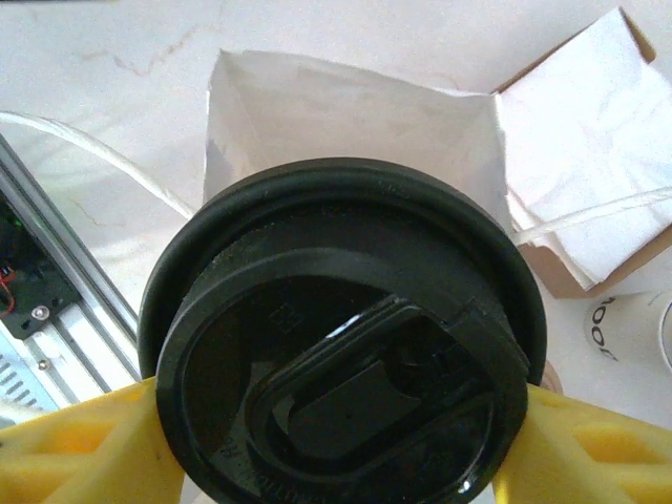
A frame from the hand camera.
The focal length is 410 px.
Query: For the spot at pixel (66, 366) and the spot at pixel (497, 407), whose distance to the camera is larger?
Result: the spot at pixel (66, 366)
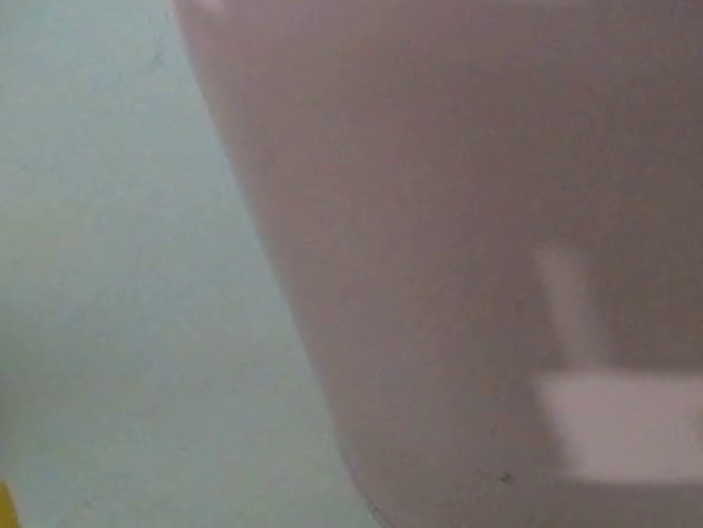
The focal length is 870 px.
Query: For the spot at pixel (437, 418) and the spot at pixel (380, 151), whose distance to the camera is larger?
Result: the spot at pixel (437, 418)
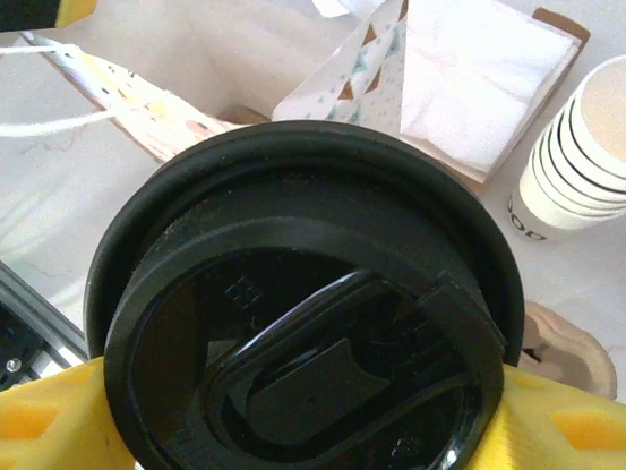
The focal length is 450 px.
Query: For the spot at pixel (99, 212) and the spot at pixel (209, 27), whose distance to the camera is larger?
Result: the spot at pixel (99, 212)
